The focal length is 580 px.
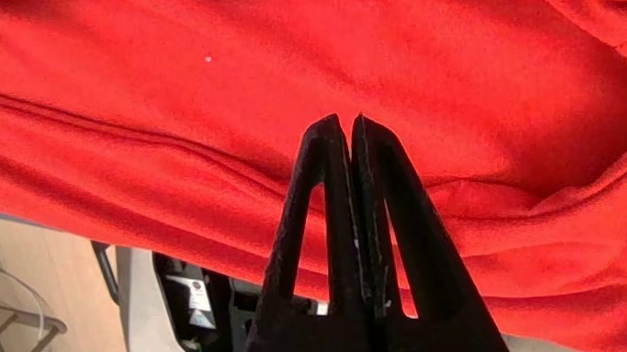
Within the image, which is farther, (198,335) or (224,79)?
(198,335)

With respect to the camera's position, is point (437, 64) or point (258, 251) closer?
point (437, 64)

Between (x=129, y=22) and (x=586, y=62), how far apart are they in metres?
0.160

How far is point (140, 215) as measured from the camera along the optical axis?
285mm

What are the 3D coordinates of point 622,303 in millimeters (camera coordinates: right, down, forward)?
(112, 46, 217)

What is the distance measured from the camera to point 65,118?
0.840ft

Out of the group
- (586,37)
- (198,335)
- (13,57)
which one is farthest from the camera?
(198,335)

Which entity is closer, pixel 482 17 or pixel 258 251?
pixel 482 17

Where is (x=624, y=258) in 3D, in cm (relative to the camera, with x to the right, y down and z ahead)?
(10.8, 2.8, 20.6)

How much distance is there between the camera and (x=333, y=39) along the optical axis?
0.192m

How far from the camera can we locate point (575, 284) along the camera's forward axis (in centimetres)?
21.8

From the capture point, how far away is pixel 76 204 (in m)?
0.288

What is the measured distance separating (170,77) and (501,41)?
0.406 feet

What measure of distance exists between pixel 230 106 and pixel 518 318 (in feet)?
0.462

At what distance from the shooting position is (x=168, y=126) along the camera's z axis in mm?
239

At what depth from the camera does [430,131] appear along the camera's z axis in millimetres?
200

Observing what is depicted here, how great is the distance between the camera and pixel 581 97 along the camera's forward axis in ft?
0.596

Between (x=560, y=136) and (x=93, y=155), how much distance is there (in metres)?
0.196

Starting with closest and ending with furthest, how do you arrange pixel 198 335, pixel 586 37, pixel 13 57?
pixel 586 37 → pixel 13 57 → pixel 198 335

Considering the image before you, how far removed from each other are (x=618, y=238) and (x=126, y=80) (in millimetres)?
191

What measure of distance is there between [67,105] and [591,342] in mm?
237

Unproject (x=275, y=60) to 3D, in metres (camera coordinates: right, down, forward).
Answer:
(-0.013, -0.041, 0.202)

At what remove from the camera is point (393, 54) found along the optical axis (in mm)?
189
